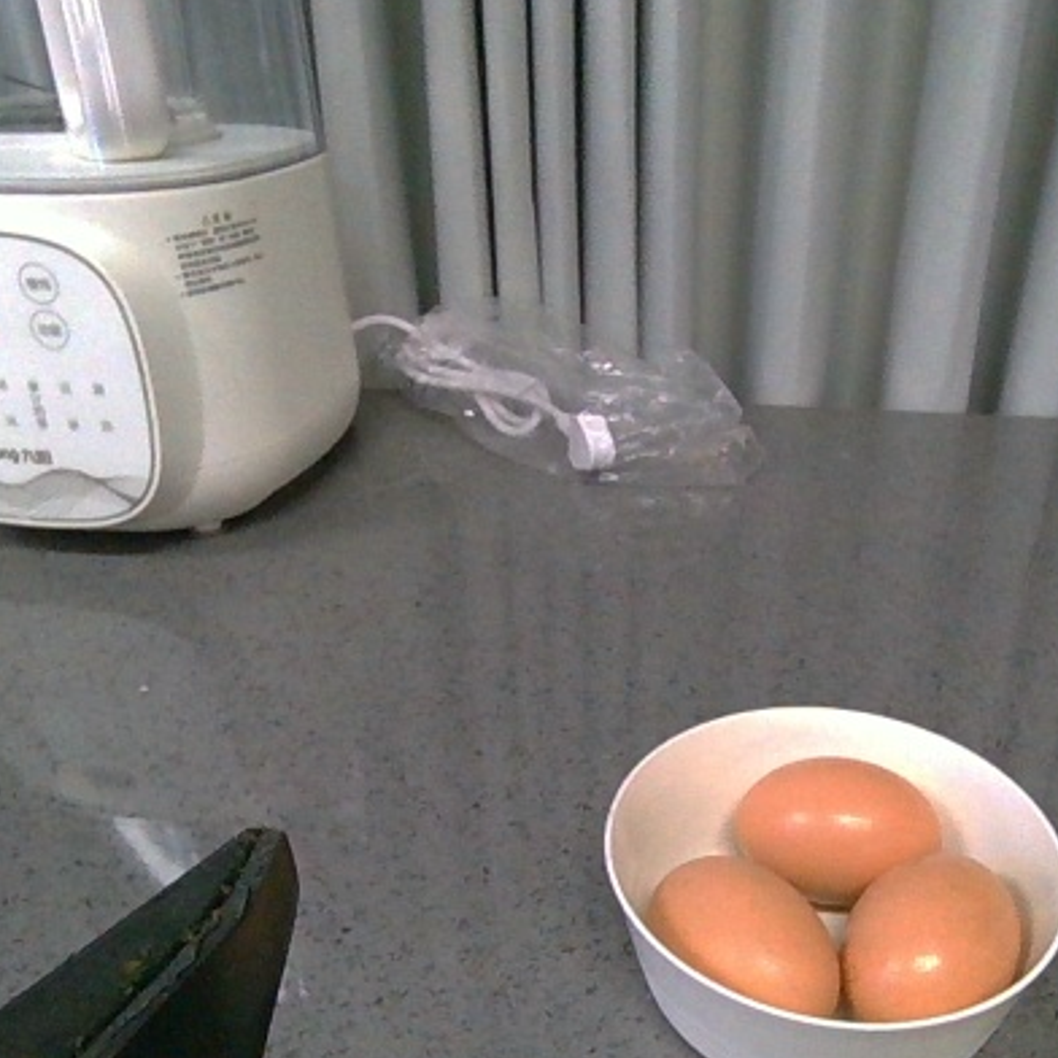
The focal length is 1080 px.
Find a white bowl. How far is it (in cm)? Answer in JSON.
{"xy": [667, 819], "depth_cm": 30.9}
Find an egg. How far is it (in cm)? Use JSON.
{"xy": [721, 910], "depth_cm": 26.5}
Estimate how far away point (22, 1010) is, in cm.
7.2
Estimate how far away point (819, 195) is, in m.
0.65
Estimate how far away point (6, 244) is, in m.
0.43
